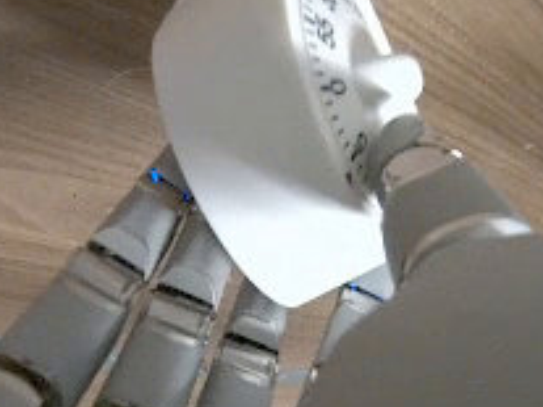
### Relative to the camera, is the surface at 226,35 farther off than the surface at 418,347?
yes

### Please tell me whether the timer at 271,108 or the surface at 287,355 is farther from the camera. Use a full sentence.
Of the timer at 271,108 and the surface at 287,355, the one with the larger depth is the surface at 287,355.

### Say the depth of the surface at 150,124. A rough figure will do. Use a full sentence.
The camera sees the surface at 150,124 at a depth of 274 millimetres.

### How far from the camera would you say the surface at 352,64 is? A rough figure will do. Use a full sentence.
The estimated depth of the surface at 352,64 from the camera is 125 millimetres.

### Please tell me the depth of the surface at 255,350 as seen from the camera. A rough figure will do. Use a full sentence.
The range from the camera to the surface at 255,350 is 130 millimetres.

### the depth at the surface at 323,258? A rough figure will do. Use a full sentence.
The surface at 323,258 lies at roughly 127 millimetres from the camera.

